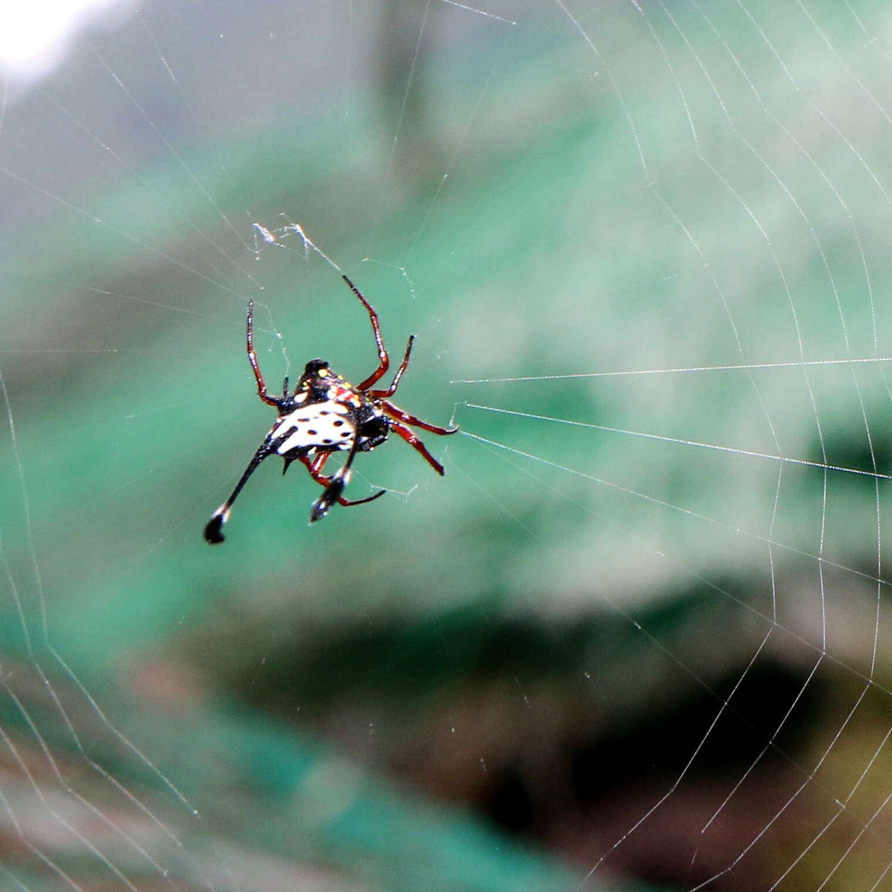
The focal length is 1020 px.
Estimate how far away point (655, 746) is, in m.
0.074
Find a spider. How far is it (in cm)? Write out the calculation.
Pixel: (329, 425)
Edges: (204, 528), (411, 347)
Size in the image = sqrt((411 - 204)**2 + (528 - 347)**2) = 275 px
Real size ~ 2.0 cm
Depth = focal length * real size / size in the image = 1020 * 2.0 / 275 = 7.4 cm
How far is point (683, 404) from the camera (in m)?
0.076
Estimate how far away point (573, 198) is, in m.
0.087
